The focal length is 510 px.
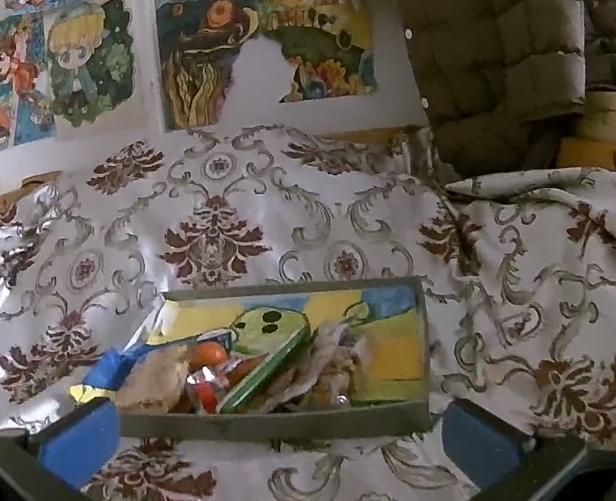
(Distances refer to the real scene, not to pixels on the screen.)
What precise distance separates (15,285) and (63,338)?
0.178m

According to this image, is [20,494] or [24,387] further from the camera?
[24,387]

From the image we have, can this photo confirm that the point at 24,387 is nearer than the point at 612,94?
Yes

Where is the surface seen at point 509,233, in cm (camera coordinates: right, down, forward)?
(27.8, -2.6, 66.4)

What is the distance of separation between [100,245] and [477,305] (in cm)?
56.0

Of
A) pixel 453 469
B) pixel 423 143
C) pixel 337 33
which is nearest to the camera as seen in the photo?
pixel 453 469

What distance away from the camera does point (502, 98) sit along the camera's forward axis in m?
0.780

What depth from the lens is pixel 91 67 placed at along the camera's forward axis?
46.24 inches

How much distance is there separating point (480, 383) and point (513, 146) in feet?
1.580

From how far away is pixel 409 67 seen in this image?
1.187 metres

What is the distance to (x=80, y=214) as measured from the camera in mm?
839

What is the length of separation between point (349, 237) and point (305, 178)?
14.8 centimetres

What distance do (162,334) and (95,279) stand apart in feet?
0.519

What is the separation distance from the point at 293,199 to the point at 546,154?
407mm

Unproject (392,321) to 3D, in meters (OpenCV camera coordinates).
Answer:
(0.098, 0.082, 0.580)

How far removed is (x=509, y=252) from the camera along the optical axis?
63.1 cm

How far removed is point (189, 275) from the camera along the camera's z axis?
2.364 ft

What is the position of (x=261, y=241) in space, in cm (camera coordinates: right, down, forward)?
(-6.9, -1.3, 75.0)

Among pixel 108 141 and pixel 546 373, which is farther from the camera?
pixel 108 141

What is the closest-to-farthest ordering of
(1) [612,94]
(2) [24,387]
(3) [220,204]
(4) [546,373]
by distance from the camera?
(4) [546,373] < (2) [24,387] < (1) [612,94] < (3) [220,204]

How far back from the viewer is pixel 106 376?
0.520m

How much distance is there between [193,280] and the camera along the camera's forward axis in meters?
0.715

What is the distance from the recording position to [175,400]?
0.460 m
